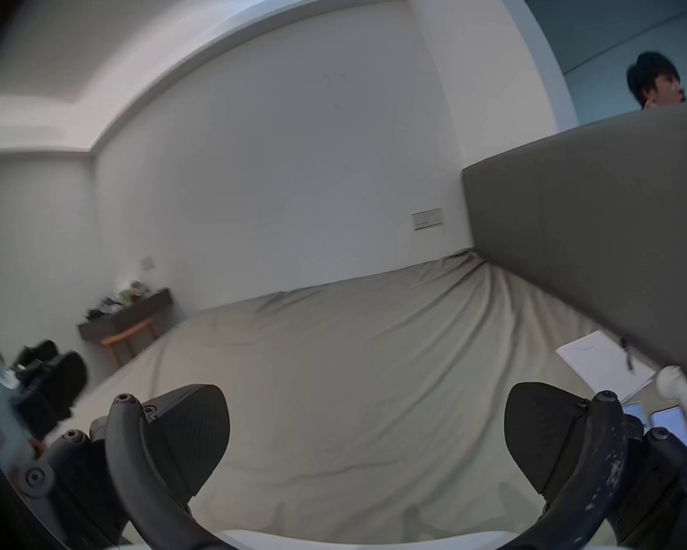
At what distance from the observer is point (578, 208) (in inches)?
16.06

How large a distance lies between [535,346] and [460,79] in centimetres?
125.1

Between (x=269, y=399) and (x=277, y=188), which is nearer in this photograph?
(x=269, y=399)

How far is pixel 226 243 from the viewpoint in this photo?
155.9 centimetres

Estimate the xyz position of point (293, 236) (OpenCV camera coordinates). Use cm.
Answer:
(-31.3, -23.4, 149.4)

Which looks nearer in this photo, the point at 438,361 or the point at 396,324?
the point at 438,361

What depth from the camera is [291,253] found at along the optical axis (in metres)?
1.52

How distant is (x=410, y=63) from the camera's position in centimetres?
110.3

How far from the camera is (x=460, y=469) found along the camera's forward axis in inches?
11.11

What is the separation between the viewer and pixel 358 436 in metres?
0.42

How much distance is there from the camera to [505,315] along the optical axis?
25.10 inches

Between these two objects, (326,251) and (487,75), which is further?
(326,251)

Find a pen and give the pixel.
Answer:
(628,356)

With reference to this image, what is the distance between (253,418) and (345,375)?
0.27 meters

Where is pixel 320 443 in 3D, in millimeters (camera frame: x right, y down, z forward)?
(-54, 339, 426)

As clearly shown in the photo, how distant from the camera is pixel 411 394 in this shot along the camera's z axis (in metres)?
0.49

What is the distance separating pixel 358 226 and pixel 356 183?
0.25 m

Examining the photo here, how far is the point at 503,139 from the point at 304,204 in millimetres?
1116
